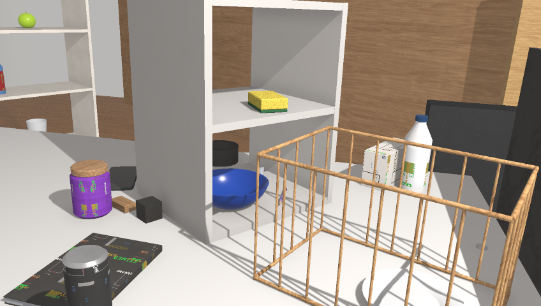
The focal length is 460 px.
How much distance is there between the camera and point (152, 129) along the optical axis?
0.96 meters

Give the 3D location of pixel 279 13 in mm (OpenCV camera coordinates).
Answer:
(22, -333, 1083)

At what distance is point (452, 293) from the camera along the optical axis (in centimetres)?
71.8

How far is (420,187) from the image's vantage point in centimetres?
114.7

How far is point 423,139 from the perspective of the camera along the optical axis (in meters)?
1.11

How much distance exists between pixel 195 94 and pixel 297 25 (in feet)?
1.19

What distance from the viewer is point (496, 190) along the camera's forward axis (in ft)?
7.04

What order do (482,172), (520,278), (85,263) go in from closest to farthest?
1. (85,263)
2. (520,278)
3. (482,172)

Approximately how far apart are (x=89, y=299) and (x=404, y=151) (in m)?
0.54

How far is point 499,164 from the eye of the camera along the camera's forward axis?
706mm

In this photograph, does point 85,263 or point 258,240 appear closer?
point 85,263

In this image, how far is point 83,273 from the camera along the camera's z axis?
0.54 meters

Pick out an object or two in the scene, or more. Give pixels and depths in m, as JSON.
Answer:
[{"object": "sponge", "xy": [267, 101], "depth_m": 0.905}, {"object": "block", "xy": [123, 204], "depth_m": 0.981}, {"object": "jar", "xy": [90, 189], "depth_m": 0.922}, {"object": "cube", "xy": [148, 209], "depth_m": 0.933}]

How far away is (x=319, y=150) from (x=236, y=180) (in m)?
0.21

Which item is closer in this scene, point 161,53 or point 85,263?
point 85,263

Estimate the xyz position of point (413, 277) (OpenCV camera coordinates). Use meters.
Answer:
(0.239, 0.208, 0.761)

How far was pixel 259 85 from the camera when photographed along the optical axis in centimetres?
118.9

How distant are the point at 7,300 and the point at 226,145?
2.521 feet
